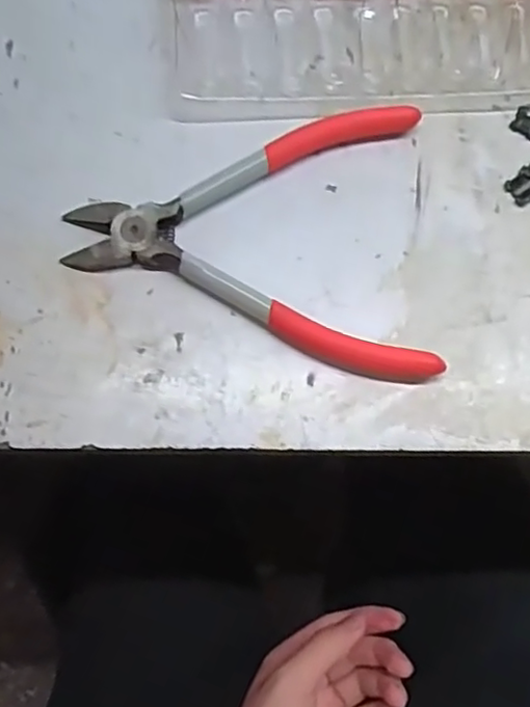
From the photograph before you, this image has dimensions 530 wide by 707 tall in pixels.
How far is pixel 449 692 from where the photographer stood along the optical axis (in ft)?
1.324

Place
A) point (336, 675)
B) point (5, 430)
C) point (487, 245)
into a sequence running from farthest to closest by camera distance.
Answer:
point (336, 675) → point (487, 245) → point (5, 430)

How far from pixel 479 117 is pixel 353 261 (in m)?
0.092

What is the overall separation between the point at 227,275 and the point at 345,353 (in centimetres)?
5.5

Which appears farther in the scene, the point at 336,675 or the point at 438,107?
the point at 336,675

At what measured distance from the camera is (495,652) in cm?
40.7

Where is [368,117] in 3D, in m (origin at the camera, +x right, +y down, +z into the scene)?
(0.043, -0.098, 0.277)

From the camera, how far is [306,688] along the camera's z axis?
0.358m

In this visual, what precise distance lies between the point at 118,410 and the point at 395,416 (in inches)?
4.15

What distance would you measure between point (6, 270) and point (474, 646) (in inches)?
13.95

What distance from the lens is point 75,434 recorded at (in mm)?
243

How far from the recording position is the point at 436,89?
294mm

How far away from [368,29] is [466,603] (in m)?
0.345

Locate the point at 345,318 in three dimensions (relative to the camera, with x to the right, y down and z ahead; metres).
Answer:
(0.032, -0.014, 0.260)

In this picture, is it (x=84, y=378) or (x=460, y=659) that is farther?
(x=460, y=659)

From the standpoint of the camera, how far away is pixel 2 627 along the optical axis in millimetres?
997

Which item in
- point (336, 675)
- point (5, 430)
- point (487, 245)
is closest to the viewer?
point (5, 430)

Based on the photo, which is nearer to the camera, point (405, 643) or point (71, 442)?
point (71, 442)

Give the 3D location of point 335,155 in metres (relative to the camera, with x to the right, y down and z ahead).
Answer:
(0.030, -0.085, 0.284)

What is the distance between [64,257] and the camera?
10.15 inches

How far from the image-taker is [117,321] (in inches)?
10.04

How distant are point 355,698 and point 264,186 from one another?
1.052 ft

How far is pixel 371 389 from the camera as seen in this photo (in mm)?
256
